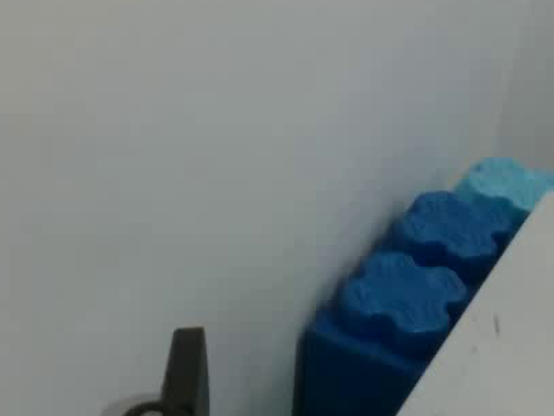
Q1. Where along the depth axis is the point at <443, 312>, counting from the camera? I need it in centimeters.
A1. 84.1 centimeters

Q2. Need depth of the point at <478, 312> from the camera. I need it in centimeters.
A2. 79.8 centimeters

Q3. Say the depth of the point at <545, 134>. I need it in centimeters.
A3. 128.6 centimeters

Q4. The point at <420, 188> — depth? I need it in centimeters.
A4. 108.1 centimeters

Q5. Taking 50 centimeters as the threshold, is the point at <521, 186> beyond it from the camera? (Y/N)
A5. Y

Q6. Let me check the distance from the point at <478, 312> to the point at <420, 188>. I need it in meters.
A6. 0.309 meters

